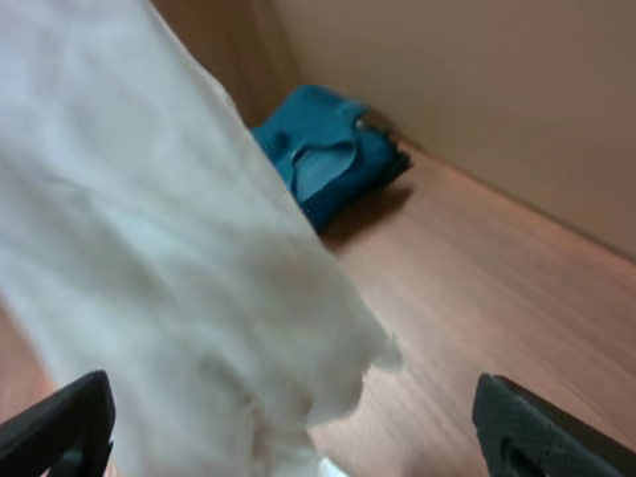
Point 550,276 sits 43.6 centimetres from the camera.
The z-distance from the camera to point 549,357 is 38.2 centimetres.
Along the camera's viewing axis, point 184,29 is 82.4 centimetres out.
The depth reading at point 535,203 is 49.2 centimetres.
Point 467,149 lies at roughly 54.9 centimetres from the camera.
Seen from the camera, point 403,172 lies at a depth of 63.8 centimetres.
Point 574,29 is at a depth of 32.0 centimetres.
